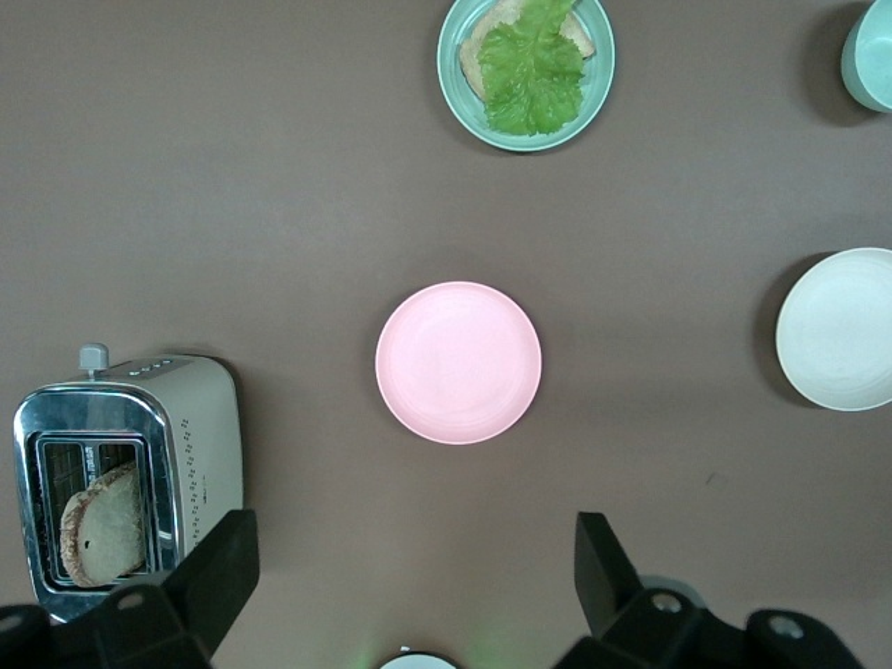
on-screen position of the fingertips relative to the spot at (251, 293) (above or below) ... Below
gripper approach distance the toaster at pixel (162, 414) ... 34 cm
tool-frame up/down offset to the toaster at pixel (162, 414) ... Down 4 cm
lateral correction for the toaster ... Left
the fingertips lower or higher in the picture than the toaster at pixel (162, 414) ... Lower
